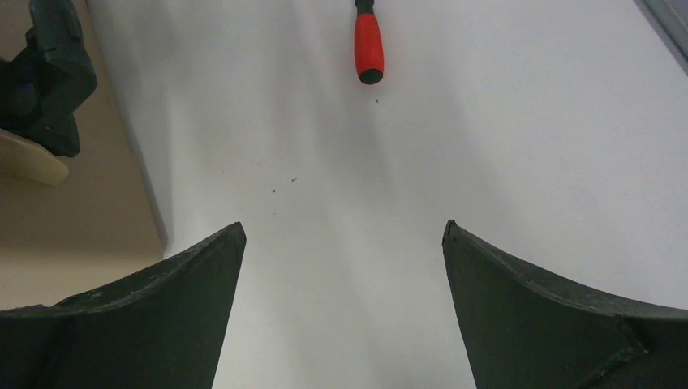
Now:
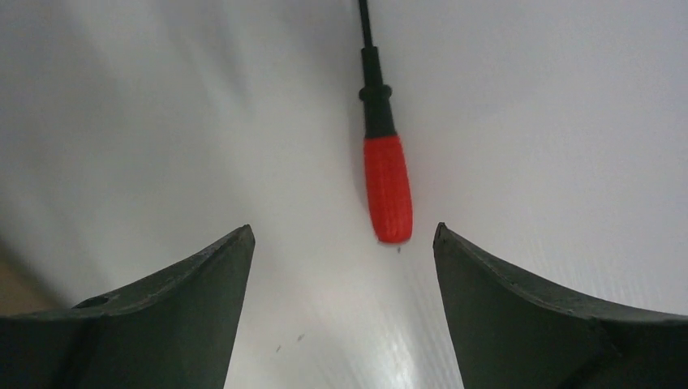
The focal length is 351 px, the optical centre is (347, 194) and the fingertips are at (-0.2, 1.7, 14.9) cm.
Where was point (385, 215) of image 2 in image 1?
[364, 57]
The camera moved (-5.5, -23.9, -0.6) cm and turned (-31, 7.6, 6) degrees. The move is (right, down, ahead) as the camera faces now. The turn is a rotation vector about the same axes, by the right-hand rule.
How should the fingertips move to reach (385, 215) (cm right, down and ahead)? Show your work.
Match in image 1: (364, 57)
Lens distortion: small
Corrected for the turn = (364, 57) rotated by (31, -7.6, -6) degrees = (277, -262)
Parallax in y = -262 − 215 = -477 px
Pixels from centre = -262 − 194 = -456 px
Depth = (focal length × move down − pixels from centre × move ahead) / parallax = (351 × (-23.9) − (-456) × (-0.6)) / (-477) = (-8388.9 − 273.6) / (-477) = -8662.5 / (-477) = 18.2 cm
Right of the camera = (x − centre x) × depth / focal length = (385 − 347) × 18.2 / 351 = 2.0 cm
Down from the camera = (y − centre y) × depth / focal length = (215 − 194) × 18.2 / 351 = 1.1 cm
From the fingertips = (right, down, depth) − fingertips = (2.0, 1.1, 18.2) − (-0.2, 1.7, 14.9) = (2.2, -0.6, 3.3) cm
Would closing now pinch that exact spot? no
